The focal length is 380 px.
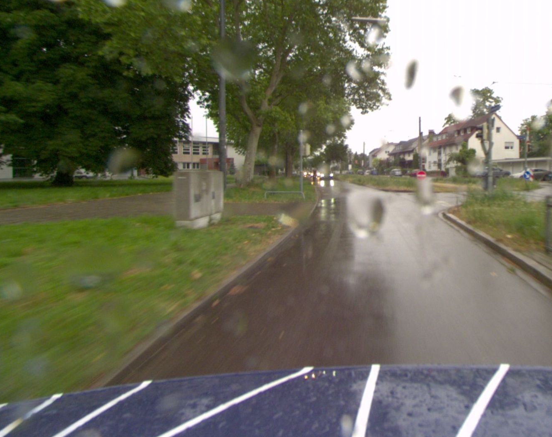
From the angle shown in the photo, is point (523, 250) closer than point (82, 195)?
Yes

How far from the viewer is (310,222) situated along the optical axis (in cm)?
1266

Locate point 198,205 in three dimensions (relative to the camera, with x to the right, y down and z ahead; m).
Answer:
(-1.62, -0.35, 9.56)

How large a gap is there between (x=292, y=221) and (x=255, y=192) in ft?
31.2

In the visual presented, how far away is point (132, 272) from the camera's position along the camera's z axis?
618 cm

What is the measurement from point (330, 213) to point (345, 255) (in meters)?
6.94

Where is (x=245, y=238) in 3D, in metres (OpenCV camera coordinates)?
(-0.56, 0.42, 9.28)

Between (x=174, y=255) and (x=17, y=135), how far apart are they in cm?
1893

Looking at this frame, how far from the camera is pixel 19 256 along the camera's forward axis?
268 inches

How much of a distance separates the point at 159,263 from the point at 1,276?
1.75 m

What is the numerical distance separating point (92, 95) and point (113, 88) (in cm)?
111

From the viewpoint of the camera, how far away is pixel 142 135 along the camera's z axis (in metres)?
23.3

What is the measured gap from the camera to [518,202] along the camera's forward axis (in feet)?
35.1

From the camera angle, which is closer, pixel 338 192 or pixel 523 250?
pixel 523 250

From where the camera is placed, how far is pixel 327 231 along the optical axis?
417 inches

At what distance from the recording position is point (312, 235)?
1006cm

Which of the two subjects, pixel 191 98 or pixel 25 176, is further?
pixel 25 176

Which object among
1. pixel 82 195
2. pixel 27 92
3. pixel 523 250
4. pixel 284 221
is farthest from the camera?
pixel 27 92

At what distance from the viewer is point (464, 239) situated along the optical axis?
324 inches

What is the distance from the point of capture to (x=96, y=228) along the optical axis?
9.97 m

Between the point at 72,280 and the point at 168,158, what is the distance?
25334 mm

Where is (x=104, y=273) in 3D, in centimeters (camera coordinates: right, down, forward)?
(-224, 71, 628)

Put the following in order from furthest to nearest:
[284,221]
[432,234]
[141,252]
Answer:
[284,221], [432,234], [141,252]
